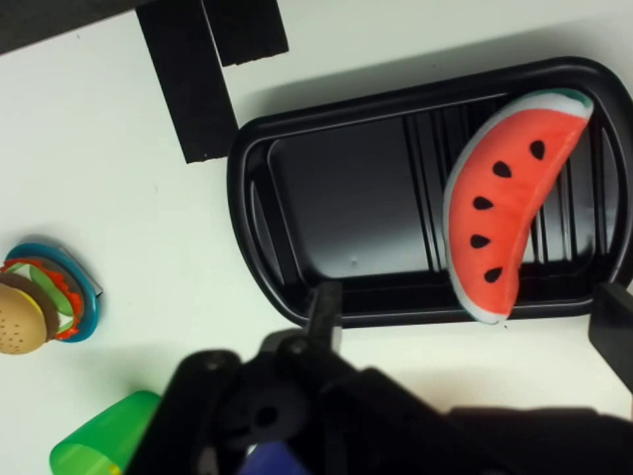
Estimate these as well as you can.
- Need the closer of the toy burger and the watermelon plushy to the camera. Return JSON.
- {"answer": "watermelon plushy"}
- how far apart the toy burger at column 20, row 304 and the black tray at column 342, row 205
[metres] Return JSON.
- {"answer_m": 0.271}
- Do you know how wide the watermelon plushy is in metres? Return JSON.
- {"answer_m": 0.053}
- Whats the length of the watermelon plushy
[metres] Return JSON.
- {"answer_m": 0.126}
